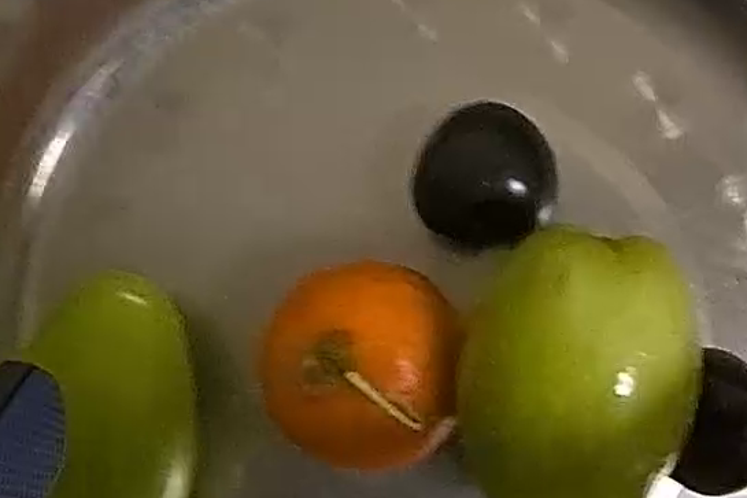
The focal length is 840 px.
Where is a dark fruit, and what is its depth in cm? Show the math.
Pixel: (481, 185)
Opposite edges: (425, 224), (541, 134)
Apparent size = sqrt((541 - 425)**2 + (224 - 134)**2) = 147 px
Real size ~ 2.7 cm
Distance from the camera = focal length * real size / apparent size = 840 * 2.7 / 147 = 15.4 cm
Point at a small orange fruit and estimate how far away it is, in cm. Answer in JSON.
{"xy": [359, 347], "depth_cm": 13.1}
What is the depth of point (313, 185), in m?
0.175
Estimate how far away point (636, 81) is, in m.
0.172
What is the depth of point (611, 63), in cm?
17.4
